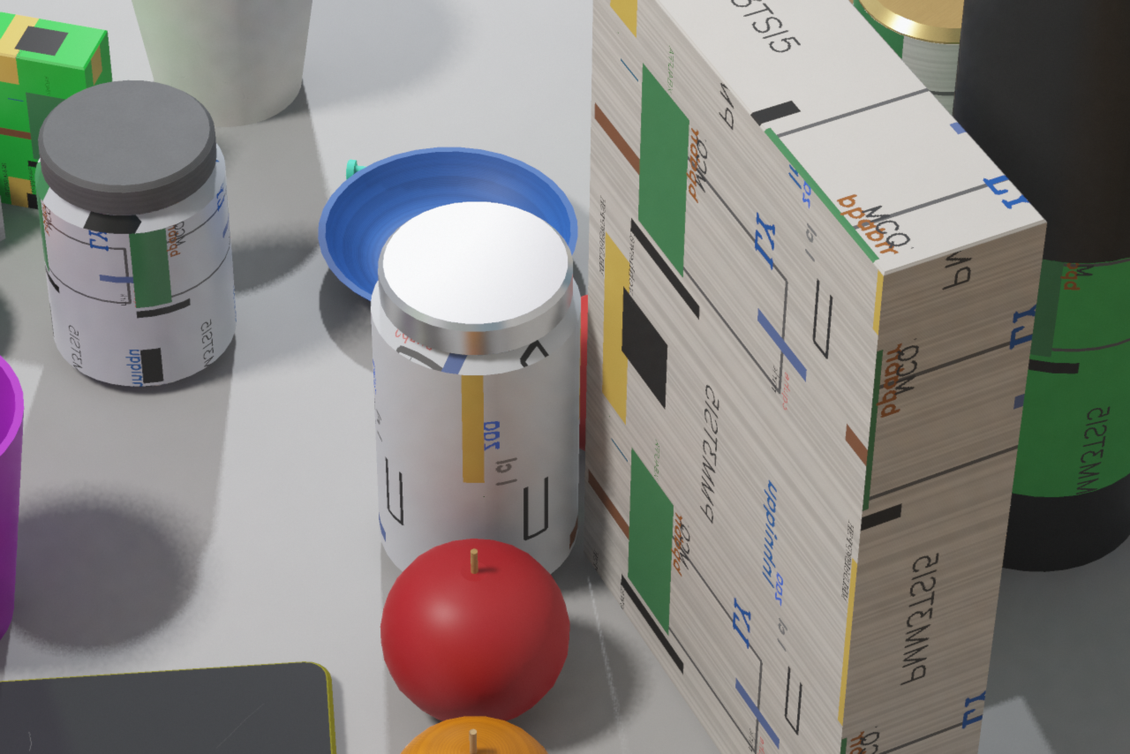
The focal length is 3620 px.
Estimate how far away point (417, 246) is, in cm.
129.0
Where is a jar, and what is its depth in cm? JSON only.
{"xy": [135, 233], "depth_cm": 137.5}
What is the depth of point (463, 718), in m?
1.24
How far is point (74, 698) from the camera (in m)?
1.31
